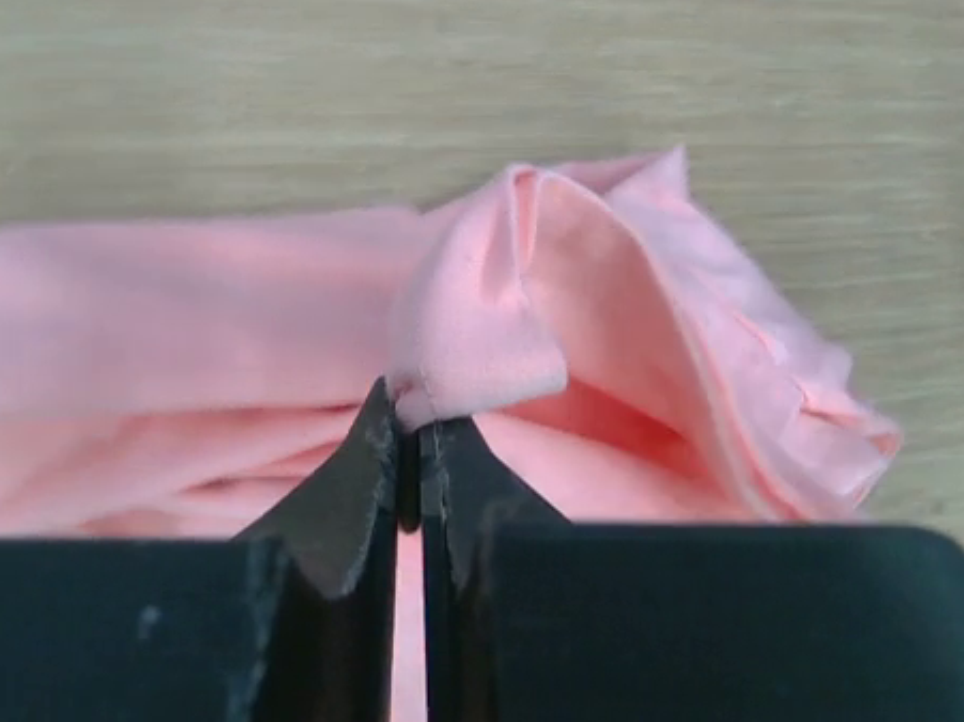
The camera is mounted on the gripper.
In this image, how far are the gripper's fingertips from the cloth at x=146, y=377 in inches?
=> 5.1
